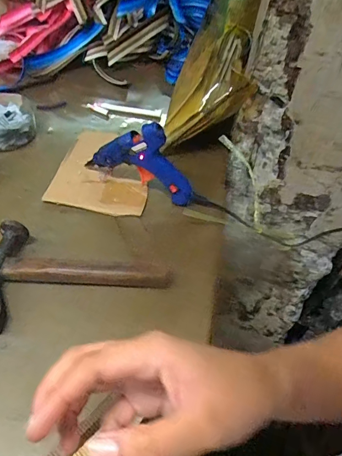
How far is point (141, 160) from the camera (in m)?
0.46
